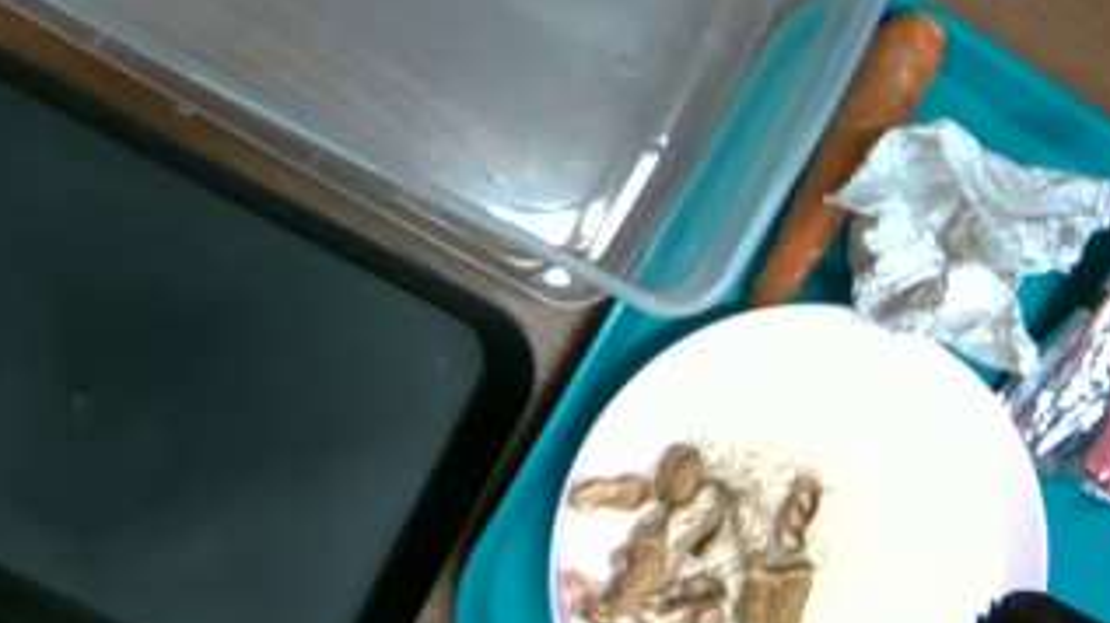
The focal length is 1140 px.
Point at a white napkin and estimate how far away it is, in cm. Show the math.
Position in the image: (971, 218)
Opposite edges: (836, 194), (1043, 270)
Apparent size = √((1043 - 836)² + (270 - 194)²) = 221 px
True size ≈ 7.8 cm
Distance = focal length × true size / apparent size = 1140 × 7.8 / 221 = 40.2 cm
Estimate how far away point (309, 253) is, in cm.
40.1
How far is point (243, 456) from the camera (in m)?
0.40
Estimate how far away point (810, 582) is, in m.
0.41
